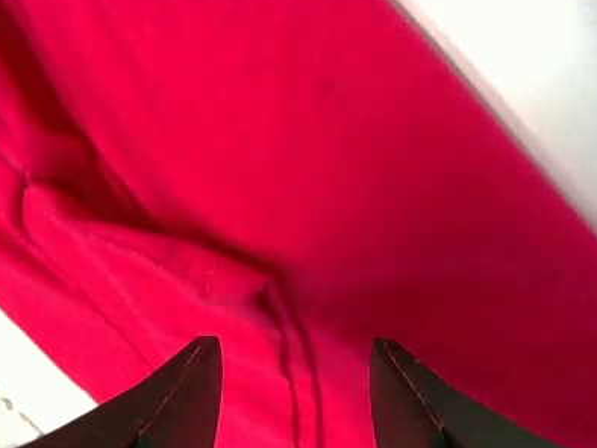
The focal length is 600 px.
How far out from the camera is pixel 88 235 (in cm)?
17.6

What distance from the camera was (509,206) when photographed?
0.133 meters

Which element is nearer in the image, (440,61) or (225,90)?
(440,61)

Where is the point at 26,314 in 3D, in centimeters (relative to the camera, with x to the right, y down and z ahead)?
(-11.2, 3.7, 24.2)

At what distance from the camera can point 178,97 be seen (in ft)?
0.517

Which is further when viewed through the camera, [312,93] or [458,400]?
[312,93]

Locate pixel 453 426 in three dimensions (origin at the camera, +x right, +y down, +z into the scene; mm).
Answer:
(23, 29, 85)

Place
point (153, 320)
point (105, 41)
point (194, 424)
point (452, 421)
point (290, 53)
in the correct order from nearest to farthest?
point (452, 421)
point (194, 424)
point (290, 53)
point (105, 41)
point (153, 320)

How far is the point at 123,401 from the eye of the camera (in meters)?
0.097

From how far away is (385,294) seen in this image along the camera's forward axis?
157mm

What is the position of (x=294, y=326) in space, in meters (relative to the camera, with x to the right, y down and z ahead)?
(-0.001, 0.030, 0.174)

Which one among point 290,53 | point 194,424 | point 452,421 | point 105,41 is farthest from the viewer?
point 105,41

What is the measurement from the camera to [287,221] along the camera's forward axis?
0.161 metres

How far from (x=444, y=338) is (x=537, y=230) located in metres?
0.039

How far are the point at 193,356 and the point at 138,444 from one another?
0.046 m

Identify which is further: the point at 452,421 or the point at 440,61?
the point at 440,61

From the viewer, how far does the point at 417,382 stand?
0.105 metres

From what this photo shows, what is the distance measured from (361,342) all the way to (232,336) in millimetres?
40

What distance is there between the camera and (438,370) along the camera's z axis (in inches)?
6.32

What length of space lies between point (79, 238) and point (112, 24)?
6.3cm

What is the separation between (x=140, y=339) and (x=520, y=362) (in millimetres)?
135

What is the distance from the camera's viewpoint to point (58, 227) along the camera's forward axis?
19.6cm

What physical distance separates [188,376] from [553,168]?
88 millimetres
